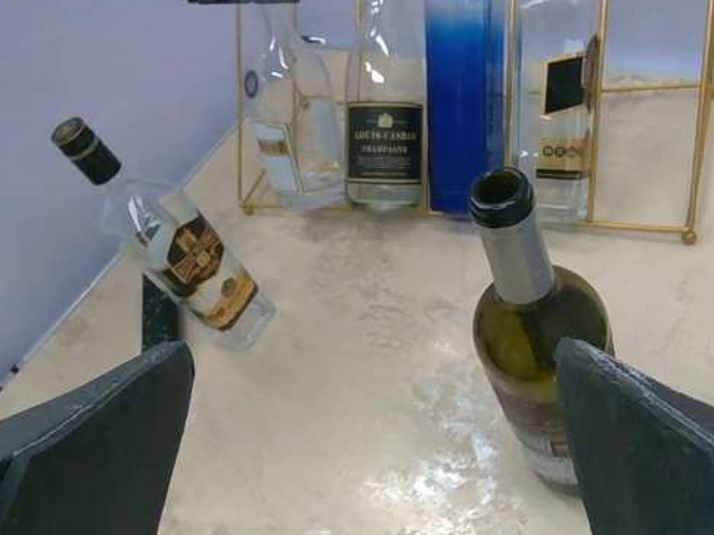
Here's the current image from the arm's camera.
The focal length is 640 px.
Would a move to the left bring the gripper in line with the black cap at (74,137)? yes
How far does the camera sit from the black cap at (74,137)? 19.2 in
